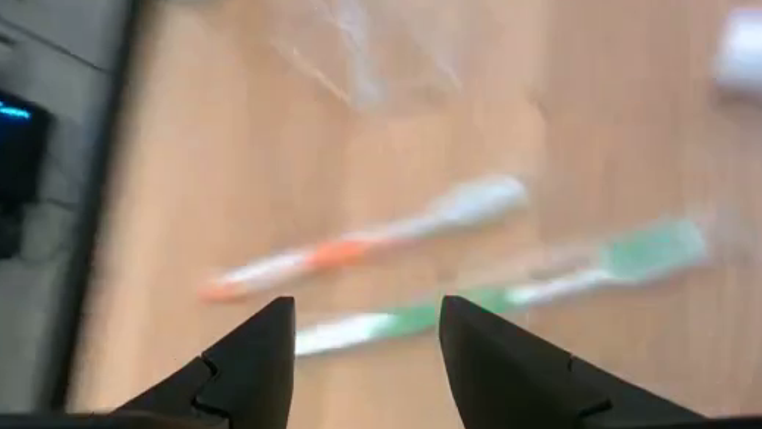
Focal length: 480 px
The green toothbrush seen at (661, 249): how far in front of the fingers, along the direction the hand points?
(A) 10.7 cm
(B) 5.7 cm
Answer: B
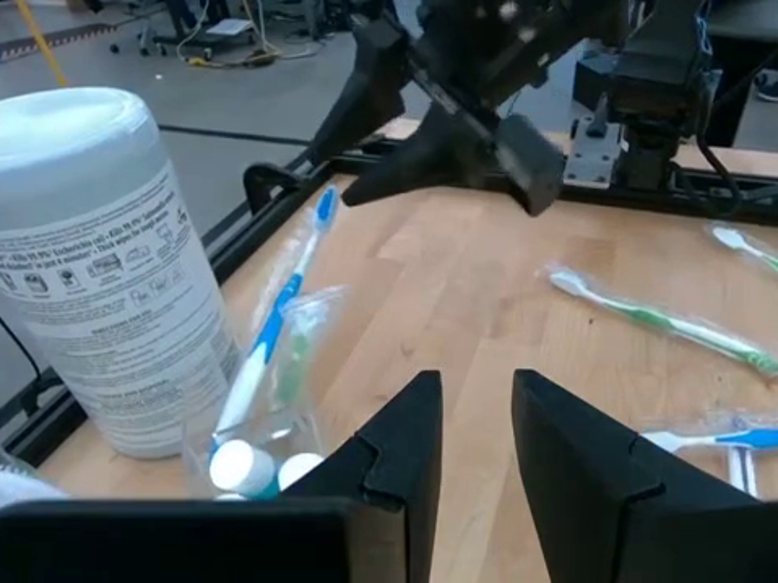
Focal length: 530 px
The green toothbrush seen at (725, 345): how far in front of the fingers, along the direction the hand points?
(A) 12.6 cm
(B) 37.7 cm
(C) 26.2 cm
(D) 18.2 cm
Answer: C
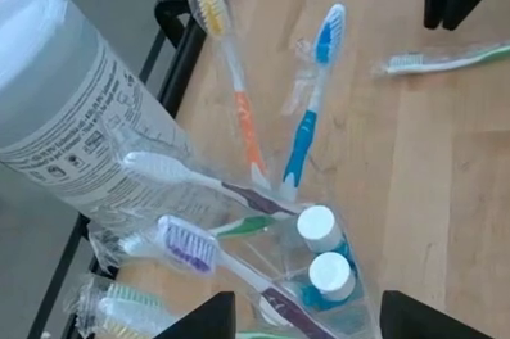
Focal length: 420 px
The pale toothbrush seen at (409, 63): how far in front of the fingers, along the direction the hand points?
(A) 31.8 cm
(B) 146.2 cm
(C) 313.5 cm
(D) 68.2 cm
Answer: A
